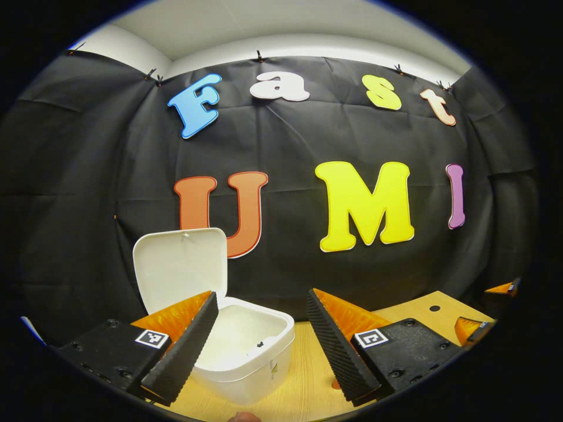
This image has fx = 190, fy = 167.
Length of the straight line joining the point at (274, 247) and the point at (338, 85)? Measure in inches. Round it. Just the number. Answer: 29
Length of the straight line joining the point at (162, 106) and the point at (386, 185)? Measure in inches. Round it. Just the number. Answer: 36
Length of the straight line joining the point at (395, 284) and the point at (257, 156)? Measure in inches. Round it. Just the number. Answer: 27
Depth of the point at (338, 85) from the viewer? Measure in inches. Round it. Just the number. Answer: 22
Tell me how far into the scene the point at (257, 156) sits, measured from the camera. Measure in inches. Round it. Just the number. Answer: 22
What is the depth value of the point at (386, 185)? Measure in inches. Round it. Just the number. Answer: 20
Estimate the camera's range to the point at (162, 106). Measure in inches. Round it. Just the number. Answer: 22
